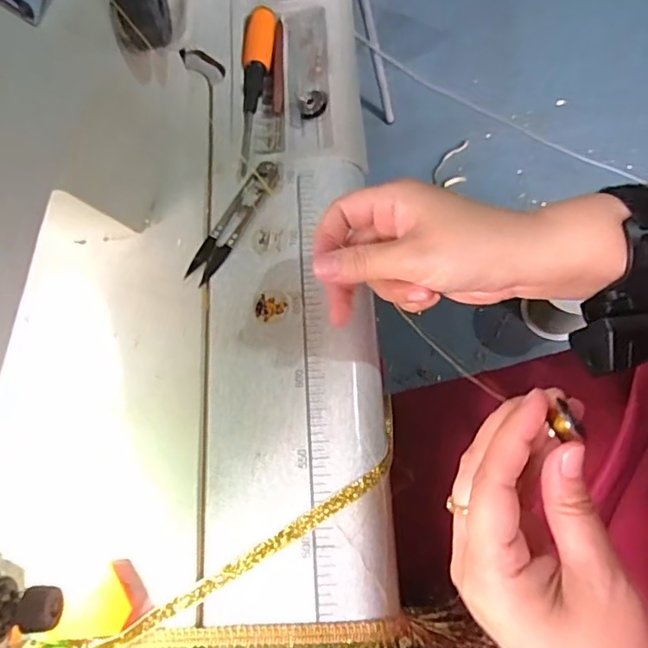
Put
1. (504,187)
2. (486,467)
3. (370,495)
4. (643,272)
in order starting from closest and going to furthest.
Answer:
(486,467)
(643,272)
(370,495)
(504,187)

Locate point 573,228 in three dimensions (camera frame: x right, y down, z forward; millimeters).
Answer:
(128, -49, 284)

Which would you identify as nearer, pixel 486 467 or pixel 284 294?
pixel 486 467

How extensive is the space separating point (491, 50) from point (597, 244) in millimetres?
1280

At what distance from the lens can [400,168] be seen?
1273 millimetres

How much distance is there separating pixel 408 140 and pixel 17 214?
1064 mm

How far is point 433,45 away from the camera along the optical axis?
4.501 ft

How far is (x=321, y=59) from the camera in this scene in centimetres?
43.7

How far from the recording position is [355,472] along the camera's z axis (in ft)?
1.096

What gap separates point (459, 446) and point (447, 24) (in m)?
1.244

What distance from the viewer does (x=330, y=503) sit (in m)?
0.329

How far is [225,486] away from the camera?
0.337 m

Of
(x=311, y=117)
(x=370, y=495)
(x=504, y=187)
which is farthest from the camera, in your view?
(x=504, y=187)

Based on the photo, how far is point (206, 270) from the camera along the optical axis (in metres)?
0.386

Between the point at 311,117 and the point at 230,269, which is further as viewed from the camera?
the point at 311,117

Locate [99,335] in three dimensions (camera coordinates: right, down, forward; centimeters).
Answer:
(-15.6, 0.8, 38.4)

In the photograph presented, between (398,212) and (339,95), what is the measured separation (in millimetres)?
168

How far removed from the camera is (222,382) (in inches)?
14.20

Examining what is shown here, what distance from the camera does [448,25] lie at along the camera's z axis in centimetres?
137.1

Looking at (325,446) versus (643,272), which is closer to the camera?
(643,272)

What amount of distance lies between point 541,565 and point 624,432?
0.233 m

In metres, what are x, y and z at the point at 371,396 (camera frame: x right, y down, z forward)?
(0.030, 0.047, 0.356)

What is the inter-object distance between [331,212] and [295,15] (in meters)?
0.232
